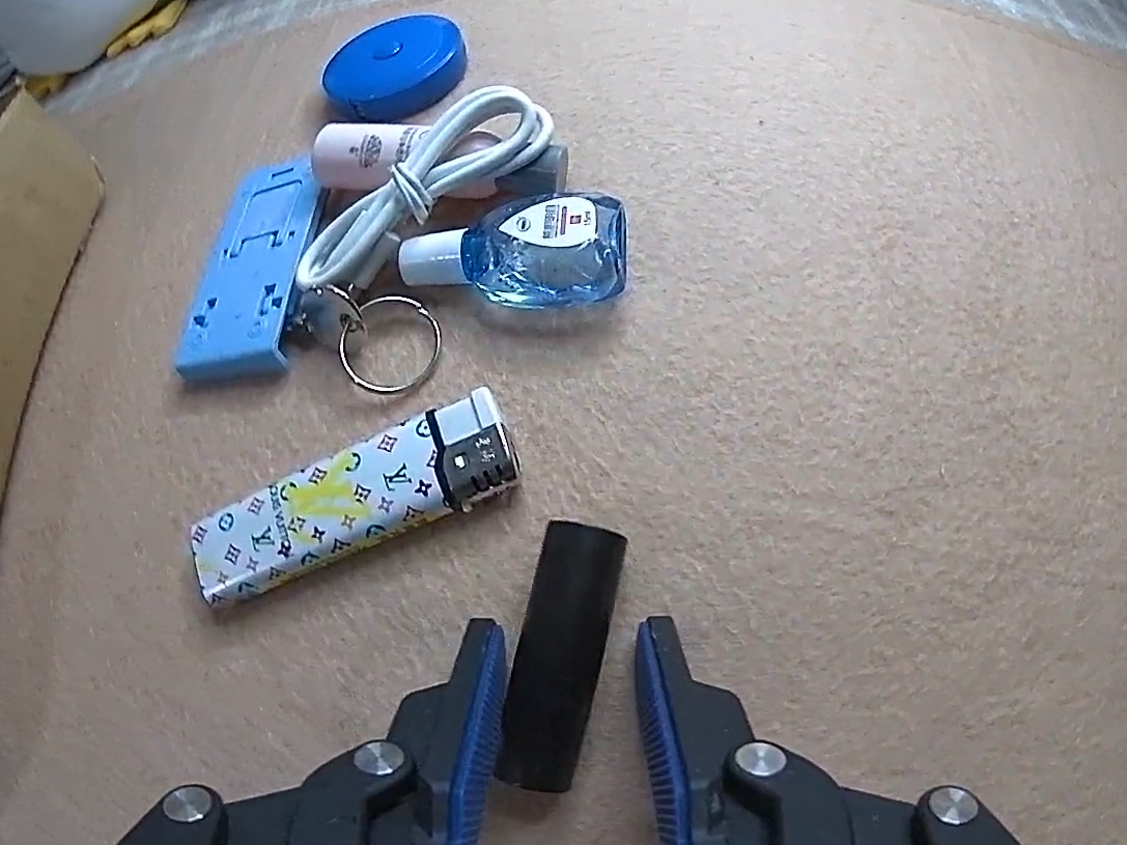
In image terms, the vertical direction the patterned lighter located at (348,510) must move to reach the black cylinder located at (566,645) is down.
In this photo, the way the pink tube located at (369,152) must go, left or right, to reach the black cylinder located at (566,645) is right.
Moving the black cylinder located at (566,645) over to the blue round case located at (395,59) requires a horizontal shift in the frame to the left.
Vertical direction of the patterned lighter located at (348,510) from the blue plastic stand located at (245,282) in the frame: down
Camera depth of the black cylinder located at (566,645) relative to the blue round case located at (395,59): closer.
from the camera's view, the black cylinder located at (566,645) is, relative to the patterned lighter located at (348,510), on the right.
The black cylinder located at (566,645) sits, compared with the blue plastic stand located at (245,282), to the right in the photo.
